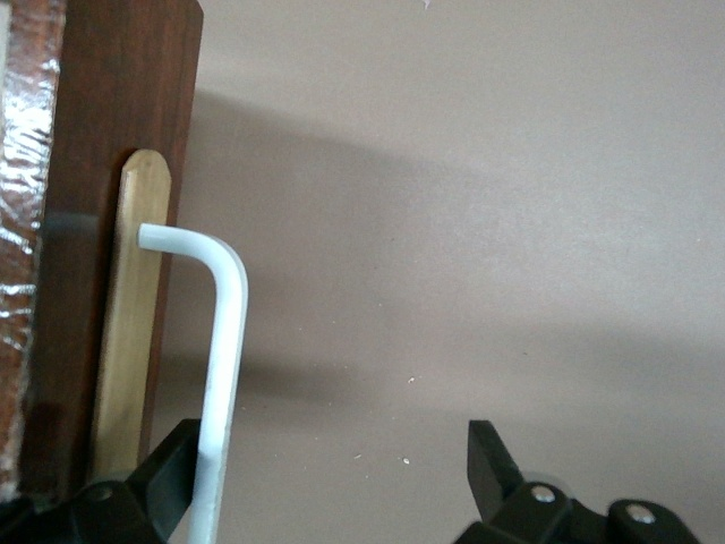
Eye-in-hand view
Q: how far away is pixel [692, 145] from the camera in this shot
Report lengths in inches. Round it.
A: ~11 in
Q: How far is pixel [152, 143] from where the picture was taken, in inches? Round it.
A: ~6 in
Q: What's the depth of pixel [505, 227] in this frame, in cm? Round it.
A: ~28 cm
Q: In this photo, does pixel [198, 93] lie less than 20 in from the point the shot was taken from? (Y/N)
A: Y
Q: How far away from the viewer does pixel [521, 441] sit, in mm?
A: ~292 mm
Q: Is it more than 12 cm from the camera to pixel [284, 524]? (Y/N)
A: Y
